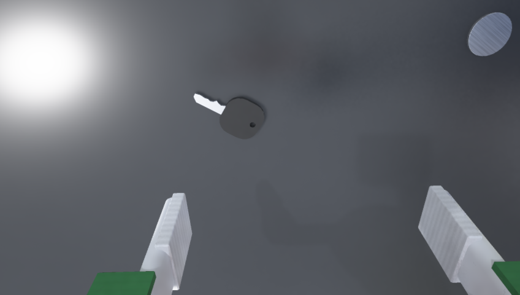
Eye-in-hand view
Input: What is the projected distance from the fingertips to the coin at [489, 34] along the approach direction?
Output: 9.6 cm
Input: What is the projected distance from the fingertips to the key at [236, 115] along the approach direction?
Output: 9.0 cm
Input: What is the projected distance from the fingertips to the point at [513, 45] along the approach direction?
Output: 9.8 cm
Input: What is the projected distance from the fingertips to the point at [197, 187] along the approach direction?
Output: 9.2 cm
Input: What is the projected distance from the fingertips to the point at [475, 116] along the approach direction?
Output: 9.8 cm
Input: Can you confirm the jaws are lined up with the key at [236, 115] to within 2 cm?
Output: nope
